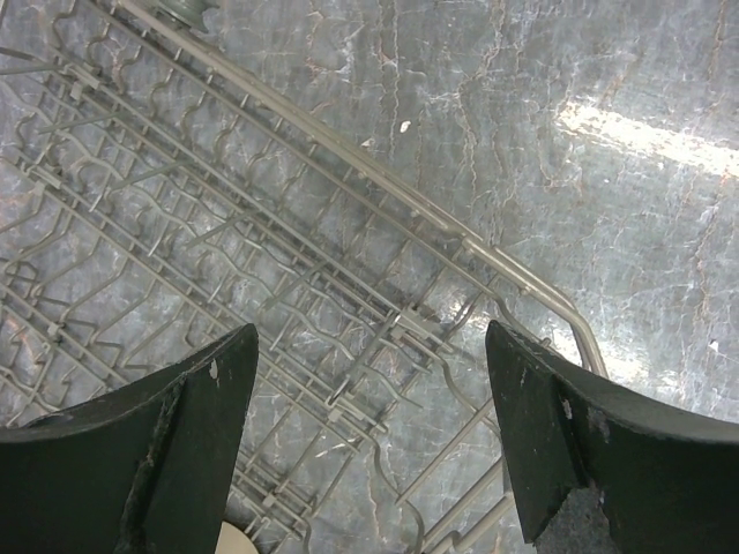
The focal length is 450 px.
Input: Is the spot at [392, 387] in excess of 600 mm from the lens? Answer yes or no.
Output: No.
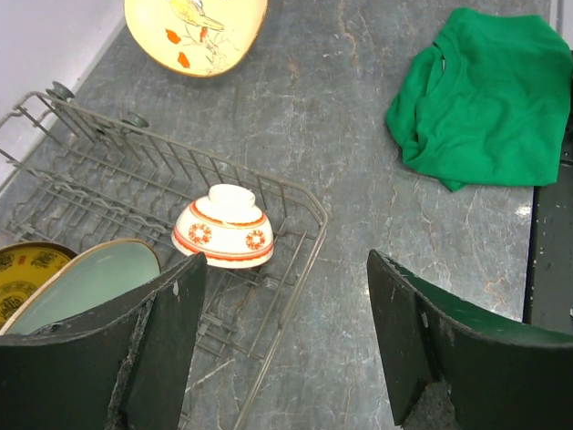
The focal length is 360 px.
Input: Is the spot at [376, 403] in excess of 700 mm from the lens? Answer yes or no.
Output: No.
